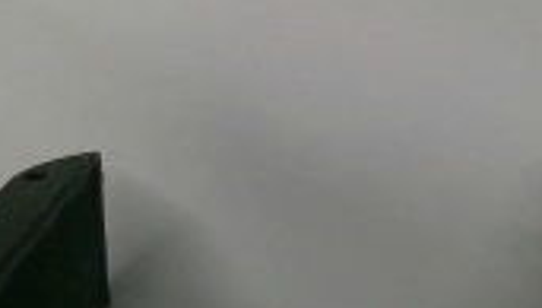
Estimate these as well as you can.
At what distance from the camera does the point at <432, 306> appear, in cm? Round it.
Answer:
11 cm.
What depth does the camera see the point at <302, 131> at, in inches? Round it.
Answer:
5 in from the camera.
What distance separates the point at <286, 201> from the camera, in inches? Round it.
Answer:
Its depth is about 4 in.
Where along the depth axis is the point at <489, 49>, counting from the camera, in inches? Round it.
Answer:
Approximately 5 in.
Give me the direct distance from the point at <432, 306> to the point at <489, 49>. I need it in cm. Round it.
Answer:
It's about 5 cm.
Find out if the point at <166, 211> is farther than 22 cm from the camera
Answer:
no
